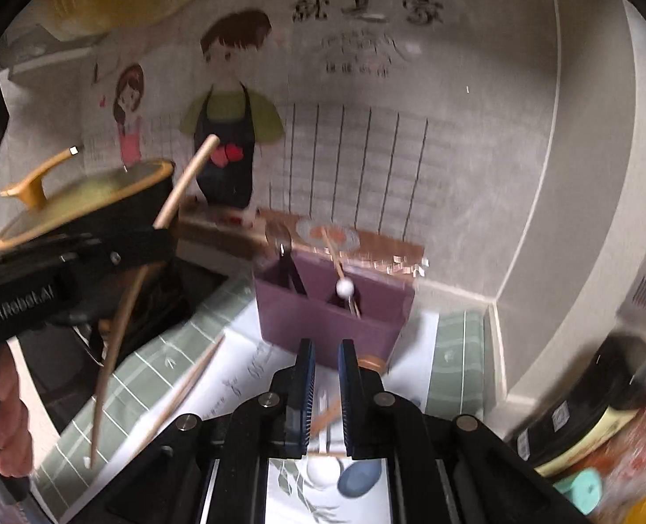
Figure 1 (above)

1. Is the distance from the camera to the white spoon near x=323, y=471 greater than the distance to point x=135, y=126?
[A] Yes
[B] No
[B] No
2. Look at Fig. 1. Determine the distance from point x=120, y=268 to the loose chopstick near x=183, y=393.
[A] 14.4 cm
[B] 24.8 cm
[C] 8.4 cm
[B] 24.8 cm
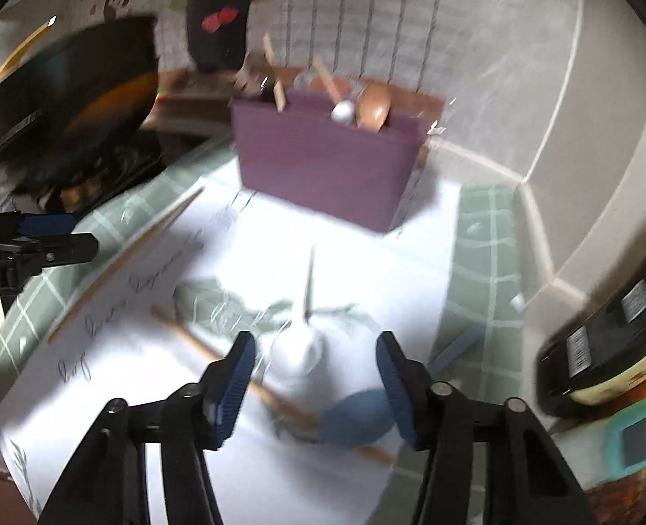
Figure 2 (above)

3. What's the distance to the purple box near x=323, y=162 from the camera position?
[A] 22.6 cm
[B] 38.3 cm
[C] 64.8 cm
[A] 22.6 cm
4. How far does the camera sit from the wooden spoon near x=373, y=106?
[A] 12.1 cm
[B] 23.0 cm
[B] 23.0 cm
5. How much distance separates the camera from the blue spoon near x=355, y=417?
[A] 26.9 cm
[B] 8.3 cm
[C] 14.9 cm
[C] 14.9 cm
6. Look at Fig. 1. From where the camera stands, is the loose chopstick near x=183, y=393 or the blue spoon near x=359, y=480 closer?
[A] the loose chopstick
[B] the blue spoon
[B] the blue spoon
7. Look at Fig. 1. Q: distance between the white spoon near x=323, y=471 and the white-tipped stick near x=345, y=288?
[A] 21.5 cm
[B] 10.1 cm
[A] 21.5 cm
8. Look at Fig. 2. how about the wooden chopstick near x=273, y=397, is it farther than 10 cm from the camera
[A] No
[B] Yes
[B] Yes
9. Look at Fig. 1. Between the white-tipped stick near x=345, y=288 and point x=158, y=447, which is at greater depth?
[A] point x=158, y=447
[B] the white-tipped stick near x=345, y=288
[B] the white-tipped stick near x=345, y=288
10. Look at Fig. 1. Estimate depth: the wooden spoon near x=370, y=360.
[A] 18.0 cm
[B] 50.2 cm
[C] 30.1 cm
[C] 30.1 cm
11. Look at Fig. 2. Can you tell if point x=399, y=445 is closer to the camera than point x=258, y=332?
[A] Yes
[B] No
[A] Yes
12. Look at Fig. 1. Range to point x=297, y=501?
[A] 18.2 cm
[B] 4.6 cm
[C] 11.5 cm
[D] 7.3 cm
[A] 18.2 cm
